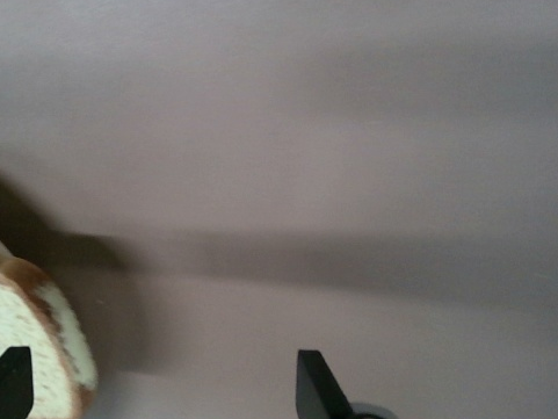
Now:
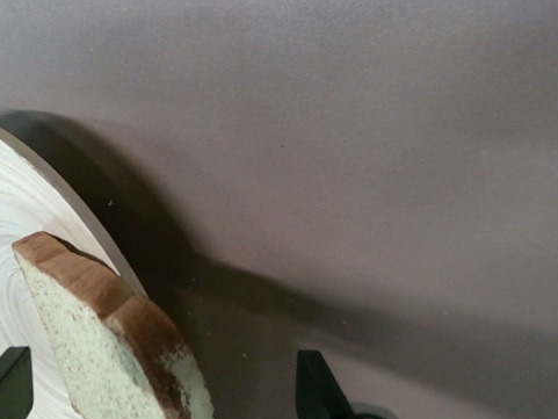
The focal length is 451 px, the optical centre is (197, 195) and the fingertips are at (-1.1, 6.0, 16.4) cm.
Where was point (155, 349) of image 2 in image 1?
[31, 286]
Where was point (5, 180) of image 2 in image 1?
out of view
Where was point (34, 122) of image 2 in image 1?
out of view
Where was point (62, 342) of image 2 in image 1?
out of view
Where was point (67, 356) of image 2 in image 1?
out of view
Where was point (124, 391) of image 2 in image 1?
[10, 331]
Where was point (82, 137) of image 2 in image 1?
out of view
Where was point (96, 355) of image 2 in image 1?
out of view
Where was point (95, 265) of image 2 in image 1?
out of view
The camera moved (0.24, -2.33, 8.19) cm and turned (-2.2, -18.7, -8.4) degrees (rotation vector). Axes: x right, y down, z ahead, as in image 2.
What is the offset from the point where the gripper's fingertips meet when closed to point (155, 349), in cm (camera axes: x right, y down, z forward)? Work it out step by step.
Match in image 1: (31, 286)
Lens distortion: small
Without the rotation = (31, 286) rotated by (2.2, 18.7, 8.4) degrees = (176, 250)
Parallax in y = 250 - 349 = -99 px
Pixels from centre = 250 - 195 = 55 px
Depth = (focal length * move down - pixels from centre * move ahead) / parallax = (451 * (-2.33) - 55 * 8.19) / (-99) = (-1050.83 - 450.45) / (-99) = -1501.28 / (-99) = 15.2 cm
Right of the camera = (x - centre x) * depth / focal length = (155 - 197) * 15.2 / 451 = -1.4 cm
Down from the camera = (y - centre y) * depth / focal length = (349 - 195) * 15.2 / 451 = 5.2 cm
Offset = (right, down, depth) - fingertips = (-1.4, 5.2, 15.2) - (-1.1, 6.0, 16.4) = (-0.3, -0.8, -1.2) cm
Between the fingers? yes
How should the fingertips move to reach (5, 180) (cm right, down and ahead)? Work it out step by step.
Match in image 1: out of view, so can't triangulate
Depth ~ 23.9 cm
Right of the camera = (x - centre x) * depth / focal length = (5 - 197) * 23.9 / 451 = -10.2 cm
Down from the camera = (y - centre y) * depth / focal length = (180 - 195) * 23.9 / 451 = -0.8 cm
Offset = (right, down, depth) - fingertips = (-10.2, -0.8, 23.9) - (-1.1, 6.0, 16.4) = (-9.1, -6.8, 7.5) cm
Between the fingers? no
